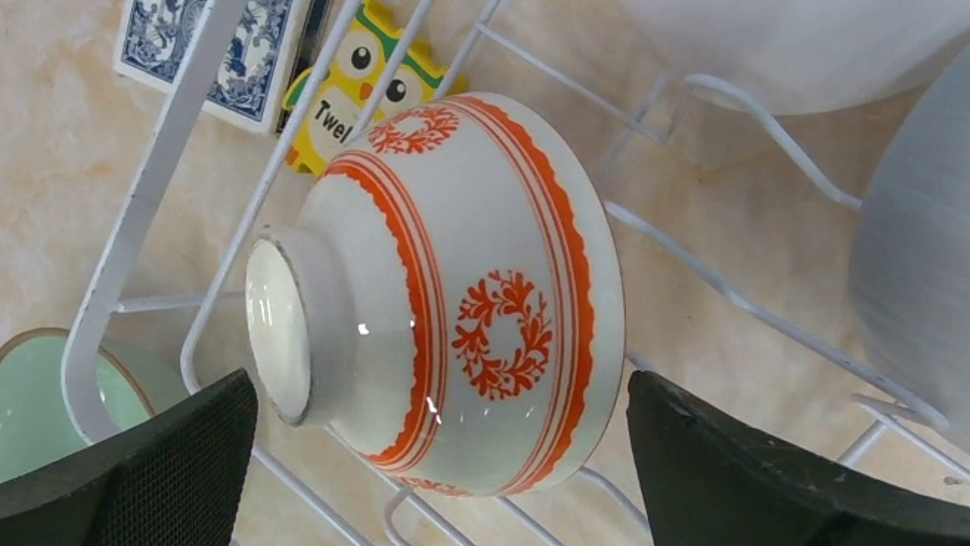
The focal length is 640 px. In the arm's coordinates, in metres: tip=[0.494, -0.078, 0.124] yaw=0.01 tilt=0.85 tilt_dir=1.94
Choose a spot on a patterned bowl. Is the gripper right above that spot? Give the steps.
Patterned bowl: pixel (433, 294)
Going straight down, the gripper lands at: (441, 388)
Gap right in the image: about 0.004 m
Gap up in the image: about 0.023 m
Image right, in the arm's axes = (cos(yaw), sin(yaw)) = (cos(0.01), sin(0.01)) = (1.000, 0.010)
Image up, in the arm's axes = (-sin(yaw), cos(yaw)) = (-0.010, 1.000)
Move = gap right * image right + gap up * image up = 0.004 * (1.000, 0.010) + 0.023 * (-0.010, 1.000) = (0.004, 0.023) m
Target = tip + move = (0.494, -0.078) + (0.004, 0.023) = (0.498, -0.055) m
Distance to move = sqrt(0.004^2 + 0.023^2) = 0.023 m
Lined up (within 0.02 m)? 0.023 >= 0.02, so no
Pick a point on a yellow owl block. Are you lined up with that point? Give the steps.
Yellow owl block: pixel (372, 39)
Going straight down, the gripper lands at: (441, 388)
Gap right in the image: about -0.059 m
Gap up in the image: about 0.110 m
Image right, in the arm's axes = (cos(yaw), sin(yaw)) = (cos(0.01), sin(0.01)) = (1.000, 0.010)
Image up, in the arm's axes = (-sin(yaw), cos(yaw)) = (-0.010, 1.000)
Move = gap right * image right + gap up * image up = -0.059 * (1.000, 0.010) + 0.110 * (-0.010, 1.000) = (-0.060, 0.109) m
Target = tip + move = (0.494, -0.078) + (-0.060, 0.109) = (0.434, 0.031) m
Distance to move = sqrt((-0.060)^2 + 0.109^2) = 0.124 m
Lined up (within 0.02 m)? 0.124 >= 0.02, so no
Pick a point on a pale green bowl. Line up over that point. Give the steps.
Pale green bowl: pixel (24, 431)
Going straight down, the gripper lands at: (441, 388)
Gap right in the image: about -0.225 m
Gap up in the image: about -0.050 m
Image right, in the arm's axes = (cos(yaw), sin(yaw)) = (cos(0.01), sin(0.01)) = (1.000, 0.010)
Image up, in the arm's axes = (-sin(yaw), cos(yaw)) = (-0.010, 1.000)
Move = gap right * image right + gap up * image up = -0.225 * (1.000, 0.010) + (-0.050) * (-0.010, 1.000) = (-0.225, -0.052) m
Target = tip + move = (0.494, -0.078) + (-0.225, -0.052) = (0.269, -0.130) m
Distance to move = sqrt((-0.225)^2 + (-0.052)^2) = 0.231 m
Lined up already (within 0.02 m)? 0.231 >= 0.02, so no
